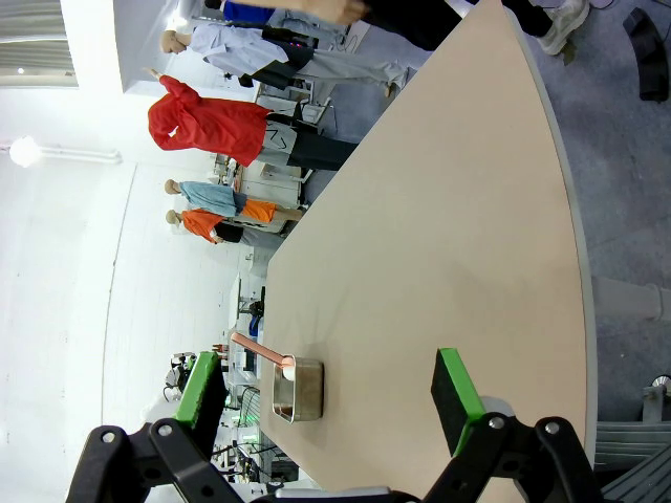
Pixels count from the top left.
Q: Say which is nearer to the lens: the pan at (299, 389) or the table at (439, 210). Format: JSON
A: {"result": "table"}
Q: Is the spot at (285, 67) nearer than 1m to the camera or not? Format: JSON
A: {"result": false}
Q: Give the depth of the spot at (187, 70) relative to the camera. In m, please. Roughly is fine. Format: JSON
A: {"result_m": 3.85}
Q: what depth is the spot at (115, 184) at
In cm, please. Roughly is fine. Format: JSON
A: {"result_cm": 463}
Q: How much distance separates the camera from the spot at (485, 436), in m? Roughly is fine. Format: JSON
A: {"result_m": 0.09}
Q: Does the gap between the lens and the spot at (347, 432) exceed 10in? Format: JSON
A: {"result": true}
